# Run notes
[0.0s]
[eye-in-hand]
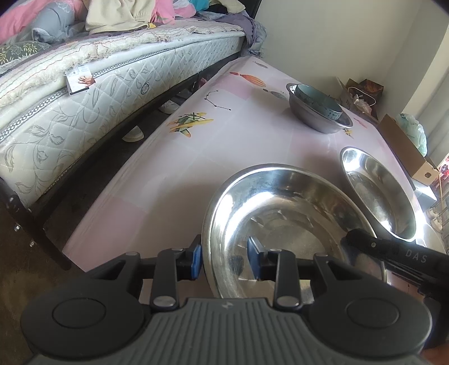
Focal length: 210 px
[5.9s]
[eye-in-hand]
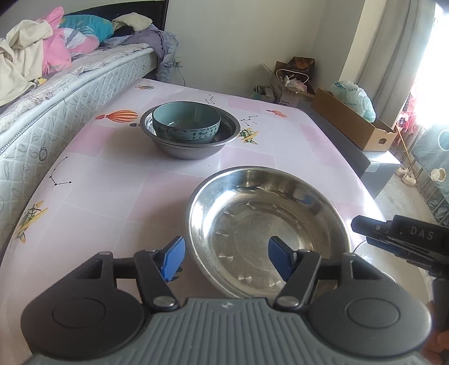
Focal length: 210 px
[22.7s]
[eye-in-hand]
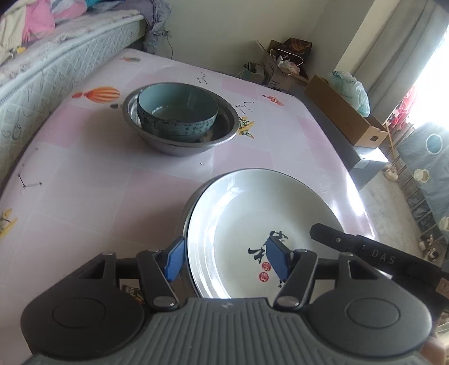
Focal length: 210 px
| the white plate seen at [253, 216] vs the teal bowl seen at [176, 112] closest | The white plate. |
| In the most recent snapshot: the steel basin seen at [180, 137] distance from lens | 25.0 centimeters. |
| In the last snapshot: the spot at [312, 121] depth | 52.8 centimeters. |
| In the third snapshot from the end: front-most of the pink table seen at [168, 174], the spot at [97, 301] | The spot at [97, 301]. |
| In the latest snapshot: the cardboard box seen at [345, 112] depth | 73.8 centimeters. |
